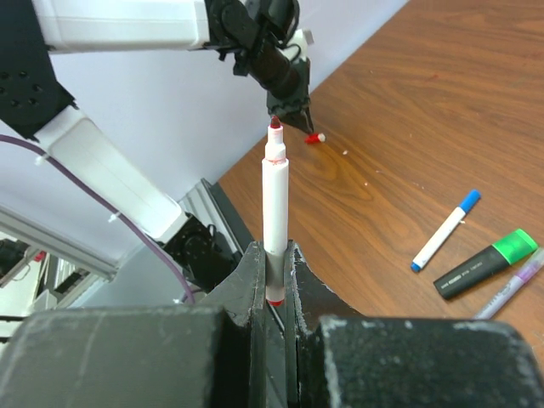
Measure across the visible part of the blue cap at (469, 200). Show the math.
True span ≈ 2.8 cm
Endpoints: (462, 208), (478, 192)
Span in the image = √((478 − 462)² + (208 − 192)²) = 23 px
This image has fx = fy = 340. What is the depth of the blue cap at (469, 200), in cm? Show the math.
Distance = focal length × true span / span in the image = 340 × 2.8 / 23 = 41.4 cm
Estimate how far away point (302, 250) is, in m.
0.513
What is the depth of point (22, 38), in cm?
29.2
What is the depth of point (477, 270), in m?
0.347
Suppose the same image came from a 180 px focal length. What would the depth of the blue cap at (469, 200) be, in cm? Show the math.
Distance = focal length × true span / span in the image = 180 × 2.8 / 23 = 21.9 cm
